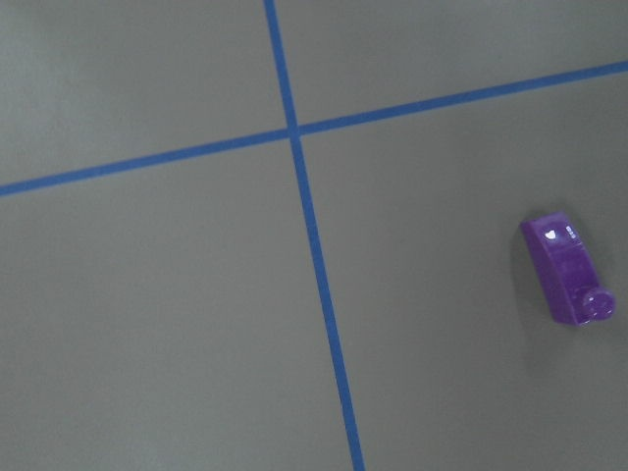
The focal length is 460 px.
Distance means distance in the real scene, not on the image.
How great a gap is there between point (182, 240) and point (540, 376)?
349mm

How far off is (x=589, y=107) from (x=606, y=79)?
3.2 centimetres

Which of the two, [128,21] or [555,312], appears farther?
[128,21]

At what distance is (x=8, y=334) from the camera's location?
42.1 cm

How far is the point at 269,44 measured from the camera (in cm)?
43.8

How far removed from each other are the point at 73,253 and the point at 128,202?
6.9 cm

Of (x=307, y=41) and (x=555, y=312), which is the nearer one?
(x=555, y=312)

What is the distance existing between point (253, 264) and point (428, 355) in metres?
0.179

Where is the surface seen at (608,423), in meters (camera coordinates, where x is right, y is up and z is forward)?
(0.263, -0.166, 0.406)

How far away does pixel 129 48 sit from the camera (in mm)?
440

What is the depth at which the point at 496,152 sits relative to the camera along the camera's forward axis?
427 mm

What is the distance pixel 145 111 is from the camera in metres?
0.435

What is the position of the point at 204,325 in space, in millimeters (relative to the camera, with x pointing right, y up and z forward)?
(-101, -80, 418)

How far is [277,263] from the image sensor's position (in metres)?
0.422

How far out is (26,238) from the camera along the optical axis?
16.81 inches

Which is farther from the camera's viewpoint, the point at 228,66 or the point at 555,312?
the point at 228,66

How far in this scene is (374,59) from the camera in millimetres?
435

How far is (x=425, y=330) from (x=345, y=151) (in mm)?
180

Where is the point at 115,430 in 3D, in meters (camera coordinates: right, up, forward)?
(-0.180, -0.174, 0.412)

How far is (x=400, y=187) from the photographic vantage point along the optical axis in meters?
0.425

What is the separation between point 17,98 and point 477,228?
0.455m
